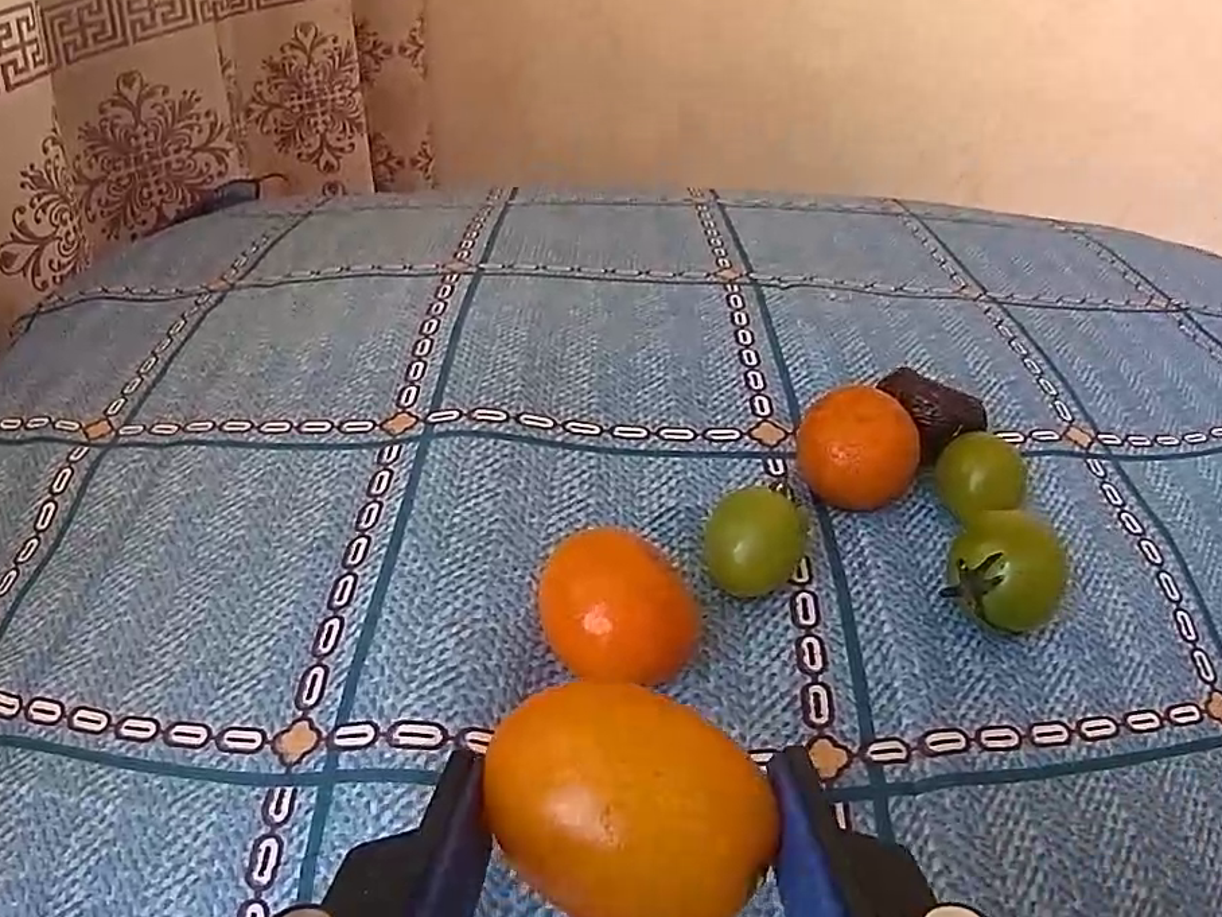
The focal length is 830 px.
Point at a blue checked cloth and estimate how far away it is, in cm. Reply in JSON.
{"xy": [199, 590], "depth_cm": 21.8}
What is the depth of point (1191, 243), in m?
1.018
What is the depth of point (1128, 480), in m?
0.270
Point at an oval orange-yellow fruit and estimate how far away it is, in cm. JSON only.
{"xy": [625, 809], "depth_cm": 10.3}
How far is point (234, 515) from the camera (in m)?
0.242
